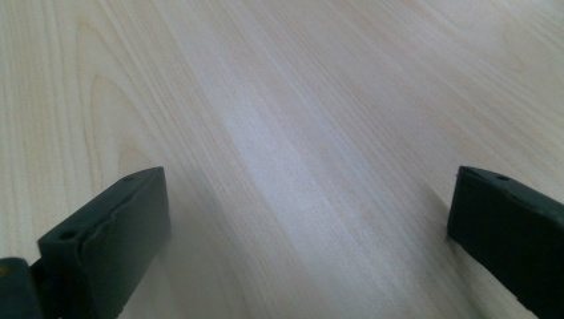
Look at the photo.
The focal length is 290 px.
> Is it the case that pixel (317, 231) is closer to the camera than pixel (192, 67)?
Yes
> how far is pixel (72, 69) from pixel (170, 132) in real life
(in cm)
6.4 centimetres
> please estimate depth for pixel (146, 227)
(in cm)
7.4 centimetres
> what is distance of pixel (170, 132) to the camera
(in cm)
11.9 centimetres
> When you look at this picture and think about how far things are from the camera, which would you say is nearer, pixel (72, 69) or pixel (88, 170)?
Pixel (88, 170)
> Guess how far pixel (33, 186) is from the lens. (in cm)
10.9 centimetres
